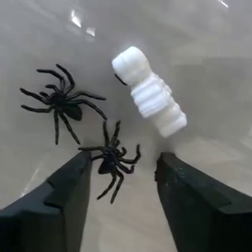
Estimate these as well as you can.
Lining my fingers up with the black spider near (113,160) takes a sideways move of 0.8 cm to the left.
To land the fingertips on the white mummy near (148,91), translate the gripper 0.4 cm to the right, 3.8 cm up and 1.5 cm back.
In the gripper's frame, the black spider near (113,160) sits relative to its pointing line, up or down, at 0.8 cm up.
